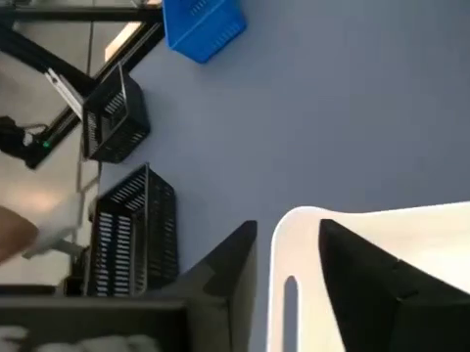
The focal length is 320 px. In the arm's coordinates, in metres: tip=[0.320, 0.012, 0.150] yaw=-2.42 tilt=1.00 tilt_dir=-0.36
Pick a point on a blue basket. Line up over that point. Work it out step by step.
Blue basket: pixel (204, 22)
Going straight down, the gripper lands at: (409, 287)
Gap right in the image ≈ -0.170 m
Gap up in the image ≈ 0.341 m
Image right, in the arm's axes = (cos(yaw), sin(yaw)) = (cos(-2.42), sin(-2.42)) = (-0.751, -0.661)
Image up, in the arm's axes = (-sin(yaw), cos(yaw)) = (0.661, -0.751)
Move = gap right · image right + gap up · image up = -0.170 · (-0.751, -0.661) + 0.341 · (0.661, -0.751) = (0.353, -0.144) m
New position = tip + move = (0.320, 0.012) + (0.353, -0.144) = (0.673, -0.132) m
Distance to move = √(0.353² + (-0.144)²) = 0.381 m
Already lined up (within 0.02 m)? 0.381 ≥ 0.02, so no
